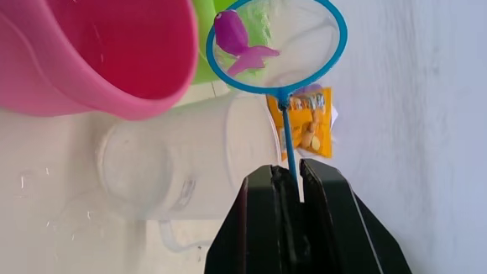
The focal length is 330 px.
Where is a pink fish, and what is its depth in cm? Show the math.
Position in the image: (230, 31)
Edge pixels: (214, 26), (258, 67)
Size in the image = √((258 − 214)² + (67 − 26)²) = 60 px
Real size ≈ 3.3 cm
Distance = focal length × real size ÷ size in the image = 330 × 3.3 ÷ 60 = 18.1 cm
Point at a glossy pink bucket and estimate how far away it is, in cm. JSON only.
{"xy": [97, 24], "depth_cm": 20.2}
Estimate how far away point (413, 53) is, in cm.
65.0
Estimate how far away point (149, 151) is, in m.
0.213
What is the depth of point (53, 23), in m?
0.111
